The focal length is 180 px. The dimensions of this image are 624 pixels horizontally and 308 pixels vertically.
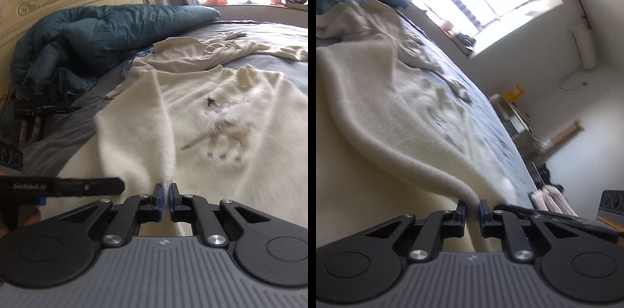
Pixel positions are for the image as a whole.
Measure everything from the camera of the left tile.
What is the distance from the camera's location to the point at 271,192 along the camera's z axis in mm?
163

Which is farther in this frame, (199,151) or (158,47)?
(158,47)

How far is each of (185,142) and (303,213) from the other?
197mm

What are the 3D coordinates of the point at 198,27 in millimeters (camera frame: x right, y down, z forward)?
(298, -878, 964)

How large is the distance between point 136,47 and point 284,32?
83.7 centimetres

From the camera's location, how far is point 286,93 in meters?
0.249

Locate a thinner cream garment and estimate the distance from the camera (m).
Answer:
(208, 52), 0.482 m

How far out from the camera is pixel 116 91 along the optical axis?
1.712 ft

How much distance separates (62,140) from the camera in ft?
1.375

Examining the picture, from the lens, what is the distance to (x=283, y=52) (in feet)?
1.262

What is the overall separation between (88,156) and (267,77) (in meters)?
0.423

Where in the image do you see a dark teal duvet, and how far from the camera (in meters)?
(85, 39), 0.607 meters

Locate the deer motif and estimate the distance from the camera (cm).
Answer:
(224, 132), 25.4 cm

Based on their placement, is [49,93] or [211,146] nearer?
[211,146]

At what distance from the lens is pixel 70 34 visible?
596 mm

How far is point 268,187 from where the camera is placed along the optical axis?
16.8 centimetres

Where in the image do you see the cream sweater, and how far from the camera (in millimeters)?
(244, 165), 205 millimeters

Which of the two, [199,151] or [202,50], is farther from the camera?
[202,50]

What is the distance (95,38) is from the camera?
61.9 centimetres

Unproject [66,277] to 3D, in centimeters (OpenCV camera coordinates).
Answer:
(-2.6, 3.6, 3.8)

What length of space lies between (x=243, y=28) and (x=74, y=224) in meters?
1.167
